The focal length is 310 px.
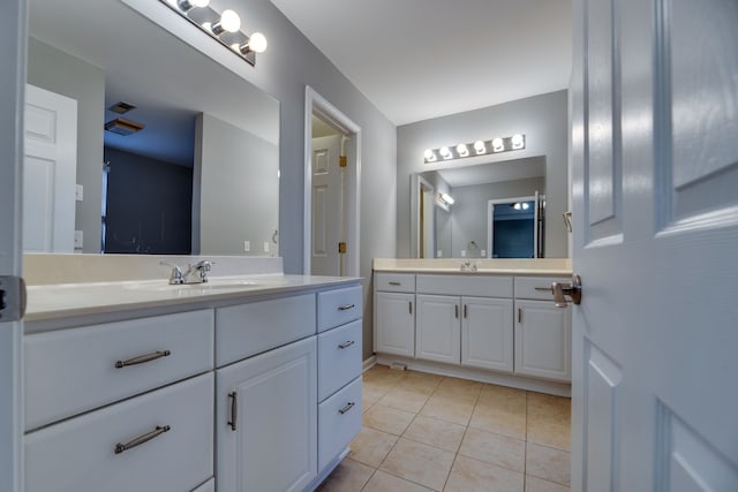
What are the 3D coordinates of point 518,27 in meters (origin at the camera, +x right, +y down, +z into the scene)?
(0.93, -1.36, 1.92)

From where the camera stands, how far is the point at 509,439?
1681mm

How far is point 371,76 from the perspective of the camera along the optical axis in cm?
245

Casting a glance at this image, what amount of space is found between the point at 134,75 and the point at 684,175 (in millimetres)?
1595

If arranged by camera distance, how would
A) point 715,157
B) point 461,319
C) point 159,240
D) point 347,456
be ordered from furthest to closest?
point 461,319
point 347,456
point 159,240
point 715,157

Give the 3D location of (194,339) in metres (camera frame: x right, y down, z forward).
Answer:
(-0.45, 0.24, 0.80)

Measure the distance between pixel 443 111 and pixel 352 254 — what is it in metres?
1.67

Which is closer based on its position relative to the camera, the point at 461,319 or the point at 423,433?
the point at 423,433

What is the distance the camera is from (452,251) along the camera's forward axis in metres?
3.02

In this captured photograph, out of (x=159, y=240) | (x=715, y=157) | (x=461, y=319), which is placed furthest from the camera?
(x=461, y=319)

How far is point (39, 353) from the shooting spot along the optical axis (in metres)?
0.55

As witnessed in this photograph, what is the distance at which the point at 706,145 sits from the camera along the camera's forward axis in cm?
27

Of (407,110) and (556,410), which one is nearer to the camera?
(556,410)

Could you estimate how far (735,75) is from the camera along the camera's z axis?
24cm

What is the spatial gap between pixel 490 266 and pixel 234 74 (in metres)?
2.44

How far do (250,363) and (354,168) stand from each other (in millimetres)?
1974

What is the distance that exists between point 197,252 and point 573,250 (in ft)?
4.75

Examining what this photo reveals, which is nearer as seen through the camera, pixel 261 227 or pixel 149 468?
pixel 149 468

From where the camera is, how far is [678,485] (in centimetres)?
31

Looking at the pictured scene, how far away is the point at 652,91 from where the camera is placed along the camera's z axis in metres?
0.37

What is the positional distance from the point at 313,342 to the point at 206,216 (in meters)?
0.79

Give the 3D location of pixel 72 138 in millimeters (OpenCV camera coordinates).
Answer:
(-975, -352, 1015)

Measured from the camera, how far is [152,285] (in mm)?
1156
